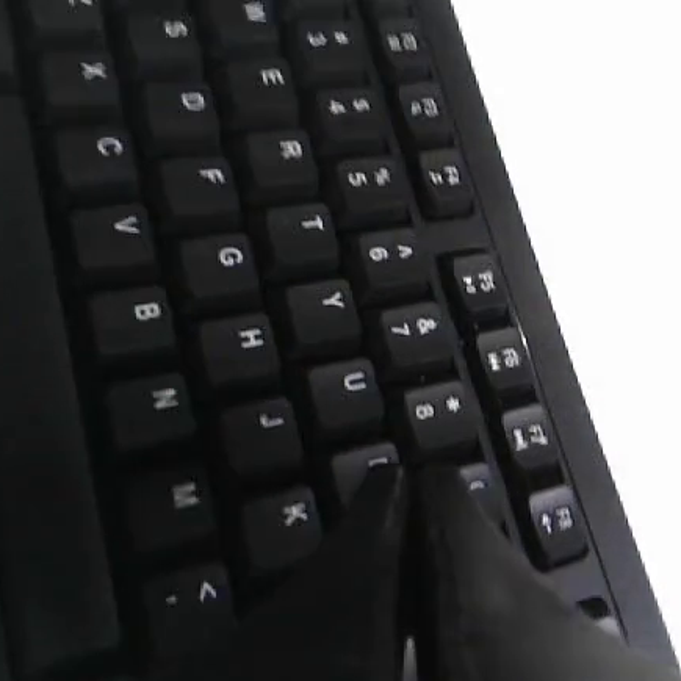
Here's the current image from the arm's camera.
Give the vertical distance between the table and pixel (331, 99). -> Its height is 0.8 inches.
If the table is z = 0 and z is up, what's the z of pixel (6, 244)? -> It's 0.7 inches up.
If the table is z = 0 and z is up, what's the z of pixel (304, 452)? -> Its height is 0.7 inches.
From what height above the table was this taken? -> The camera is at 6.8 inches.
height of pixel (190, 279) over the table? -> It's 0.8 inches up.
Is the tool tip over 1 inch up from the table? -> yep
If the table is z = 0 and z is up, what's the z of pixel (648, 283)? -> It's 0.0 inches up.
